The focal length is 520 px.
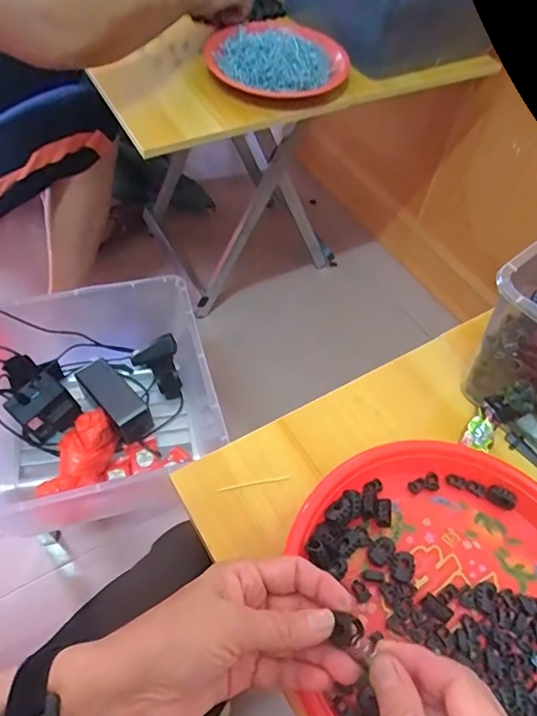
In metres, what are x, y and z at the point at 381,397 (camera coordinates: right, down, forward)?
(0.107, 0.038, 0.491)

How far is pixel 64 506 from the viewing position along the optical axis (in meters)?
0.572

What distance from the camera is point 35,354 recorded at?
754 mm

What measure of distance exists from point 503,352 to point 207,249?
1.171 m

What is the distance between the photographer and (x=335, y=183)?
5.070ft

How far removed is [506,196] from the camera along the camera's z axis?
3.357ft

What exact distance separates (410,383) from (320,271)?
863mm

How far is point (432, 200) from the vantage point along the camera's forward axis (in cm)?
118.5

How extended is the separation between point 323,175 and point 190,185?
1.339ft

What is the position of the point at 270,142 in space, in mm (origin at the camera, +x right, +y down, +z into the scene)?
(4, -394, 949)

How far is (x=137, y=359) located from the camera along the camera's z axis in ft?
2.641

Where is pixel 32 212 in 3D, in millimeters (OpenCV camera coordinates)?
(-598, -368, 1310)

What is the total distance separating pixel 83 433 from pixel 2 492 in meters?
0.157

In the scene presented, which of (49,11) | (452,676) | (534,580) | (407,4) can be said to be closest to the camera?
(452,676)

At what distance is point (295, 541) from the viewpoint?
37.1cm

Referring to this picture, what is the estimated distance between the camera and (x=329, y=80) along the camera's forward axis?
28.61 inches

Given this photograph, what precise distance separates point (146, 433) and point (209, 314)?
51.4 centimetres

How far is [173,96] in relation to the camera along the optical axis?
79.7 cm

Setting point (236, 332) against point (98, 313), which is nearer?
point (98, 313)

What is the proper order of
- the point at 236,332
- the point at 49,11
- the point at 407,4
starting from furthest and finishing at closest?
the point at 236,332 > the point at 407,4 > the point at 49,11

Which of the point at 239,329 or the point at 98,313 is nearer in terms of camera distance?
the point at 98,313

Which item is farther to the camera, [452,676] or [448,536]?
[448,536]

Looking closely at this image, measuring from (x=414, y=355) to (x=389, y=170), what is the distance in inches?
44.96
